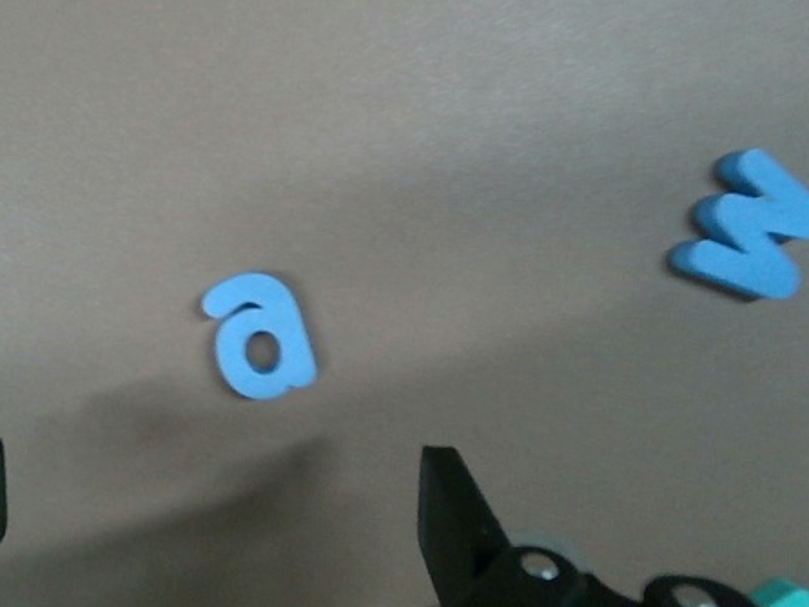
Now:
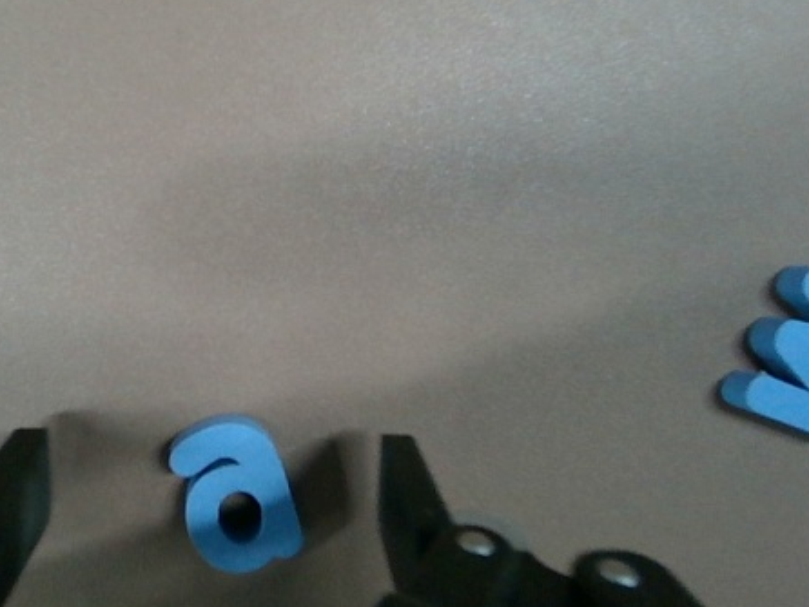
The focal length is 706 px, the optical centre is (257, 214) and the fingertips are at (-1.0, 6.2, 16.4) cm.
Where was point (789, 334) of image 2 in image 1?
[728, 206]
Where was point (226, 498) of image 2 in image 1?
[252, 337]
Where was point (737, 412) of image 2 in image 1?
[686, 276]
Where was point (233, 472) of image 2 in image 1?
[258, 315]
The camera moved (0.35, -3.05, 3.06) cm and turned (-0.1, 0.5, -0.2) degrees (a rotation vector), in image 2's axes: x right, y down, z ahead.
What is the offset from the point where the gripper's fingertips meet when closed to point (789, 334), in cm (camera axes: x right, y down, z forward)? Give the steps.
In image 1: (728, 206)
Lens distortion: small
Without the rotation = (728, 206) rotated by (0.1, -0.5, 0.2) degrees = (719, 206)
Disparity in y = 206 - 334 = -128 px
Pixels from centre = 206 - 214 = -8 px
Depth = (focal length · move down - pixels from centre · move ahead) / disparity = (706 · (-3.05) - (-8) · 3.06) / (-128) = (-2153.3 - (-24.48)) / (-128) = -2128.82 / (-128) = 16.6 cm
Right of the camera ≈ 12.7 cm
Down from the camera ≈ 2.9 cm
Offset = (right, down, depth) - fingertips = (12.7, 2.9, 16.6) - (-1.0, 6.2, 16.4) = (13.7, -3.3, 0.2) cm
Between the fingers? no
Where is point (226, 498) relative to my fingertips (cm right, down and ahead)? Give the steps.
In image 1: (252, 337)
Lens distortion: small
Without the rotation = (252, 337) rotated by (0.1, -0.5, 0.2) degrees = (245, 336)
Disparity in y = 336 - 498 = -162 px
Pixels from centre = 336 - 214 = 122 px
Depth = (focal length · move down - pixels from centre · move ahead) / disparity = (706 · (-3.05) - 122 · 3.06) / (-162) = (-2153.3 - 373.32) / (-162) = -2526.62 / (-162) = 15.6 cm
Right of the camera = (x - centre x) · depth / focal length = (226 - 257) · 15.6 / 706 = -0.7 cm
Down from the camera = (y - centre y) · depth / focal length = (498 - 214) · 15.6 / 706 = 6.3 cm
Offset = (right, down, depth) - fingertips = (-0.7, 6.3, 15.6) - (-1.0, 6.2, 16.4) = (0.3, 0.1, -0.8) cm
Between the fingers? yes
